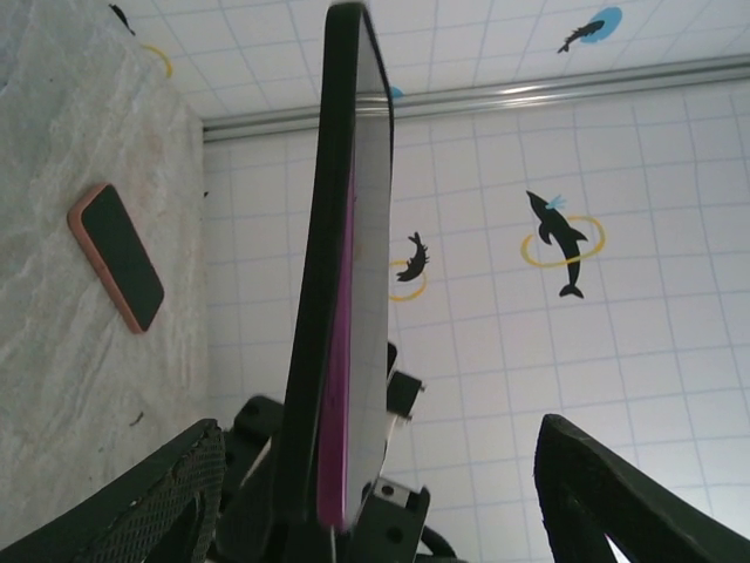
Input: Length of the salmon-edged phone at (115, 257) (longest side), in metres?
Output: The longest side of the salmon-edged phone at (115, 257) is approximately 0.148 m.
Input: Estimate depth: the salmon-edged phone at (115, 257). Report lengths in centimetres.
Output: The distance from the camera to the salmon-edged phone at (115, 257) is 44.2 cm.
